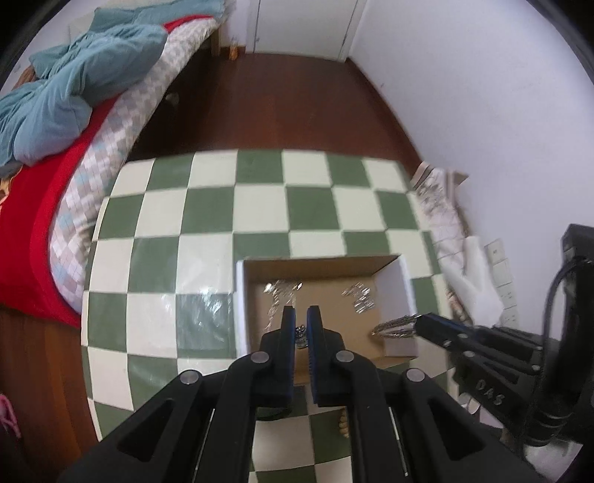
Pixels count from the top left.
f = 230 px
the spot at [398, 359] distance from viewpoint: 22.4 centimetres.
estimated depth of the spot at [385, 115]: 125.2 centimetres.
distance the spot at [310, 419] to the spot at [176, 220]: 31.8 centimetres.
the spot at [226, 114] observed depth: 102.5 centimetres.
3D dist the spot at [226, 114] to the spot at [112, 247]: 107.5 centimetres.
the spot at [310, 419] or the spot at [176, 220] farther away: The spot at [176, 220].
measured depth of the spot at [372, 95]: 135.6 centimetres.
